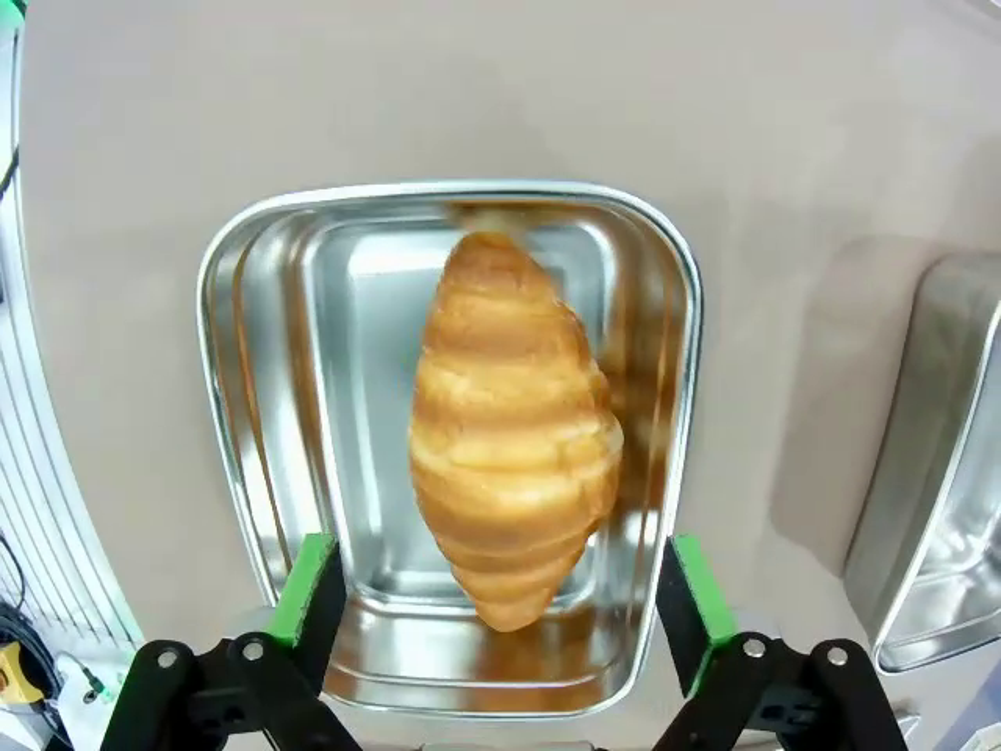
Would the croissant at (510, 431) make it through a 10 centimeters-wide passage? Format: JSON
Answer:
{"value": true}
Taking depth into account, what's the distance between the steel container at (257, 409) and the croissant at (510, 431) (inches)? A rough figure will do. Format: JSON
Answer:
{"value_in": 3}
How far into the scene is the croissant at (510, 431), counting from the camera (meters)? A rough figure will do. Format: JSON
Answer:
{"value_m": 0.16}
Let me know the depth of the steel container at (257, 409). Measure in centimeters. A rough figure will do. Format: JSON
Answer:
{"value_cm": 16}
